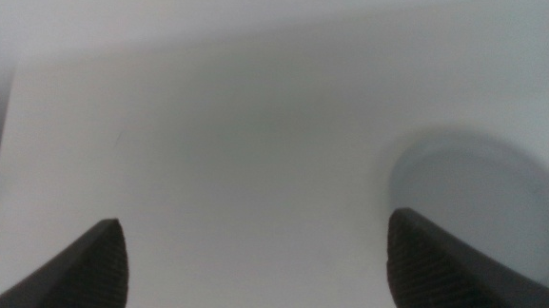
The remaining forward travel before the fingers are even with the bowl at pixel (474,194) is 31.6 cm.
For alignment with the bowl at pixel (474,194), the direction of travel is right.
